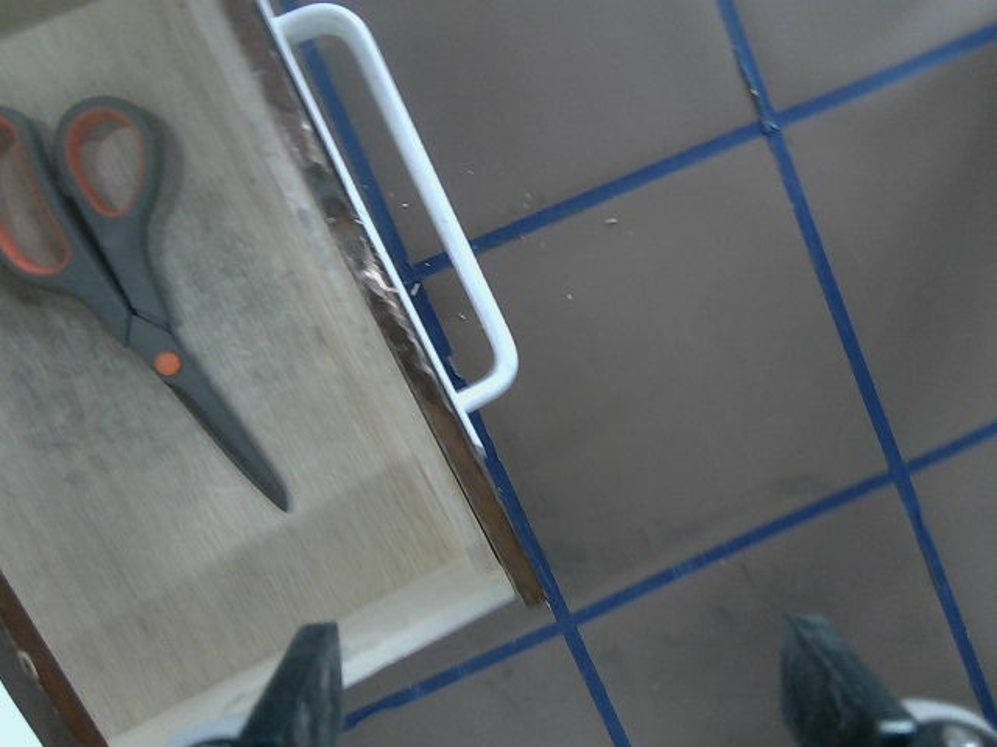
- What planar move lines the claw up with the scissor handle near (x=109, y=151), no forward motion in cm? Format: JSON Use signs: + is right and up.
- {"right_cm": -17.7, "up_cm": 13.6}
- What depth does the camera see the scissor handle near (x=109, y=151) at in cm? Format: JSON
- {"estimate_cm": 30.0}
